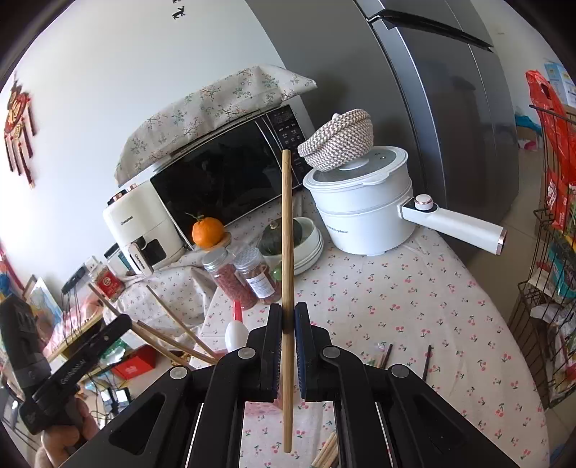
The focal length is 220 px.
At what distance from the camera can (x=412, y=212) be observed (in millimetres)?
346

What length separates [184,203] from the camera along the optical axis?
55.5 centimetres

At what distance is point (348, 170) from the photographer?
16.32 inches

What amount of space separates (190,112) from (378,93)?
0.481 metres

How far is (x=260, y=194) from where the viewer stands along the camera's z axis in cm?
62.2

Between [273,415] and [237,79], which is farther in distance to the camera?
[237,79]

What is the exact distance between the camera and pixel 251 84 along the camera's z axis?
0.454 m

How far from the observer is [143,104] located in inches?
23.99

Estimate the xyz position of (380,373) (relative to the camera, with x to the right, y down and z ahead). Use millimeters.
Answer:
(34, 45, 69)

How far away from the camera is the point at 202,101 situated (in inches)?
17.15

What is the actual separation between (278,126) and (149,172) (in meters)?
0.379

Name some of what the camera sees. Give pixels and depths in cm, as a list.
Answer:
- white spoon (236, 333): 25.2 cm

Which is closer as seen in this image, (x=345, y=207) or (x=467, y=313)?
(x=467, y=313)

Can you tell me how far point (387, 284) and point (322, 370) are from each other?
35.2 centimetres

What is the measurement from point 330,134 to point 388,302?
315 mm

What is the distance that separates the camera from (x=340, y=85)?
52.4 cm

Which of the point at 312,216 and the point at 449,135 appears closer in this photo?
the point at 449,135

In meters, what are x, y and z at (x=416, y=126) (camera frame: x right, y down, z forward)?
(0.296, -0.296, 0.394)
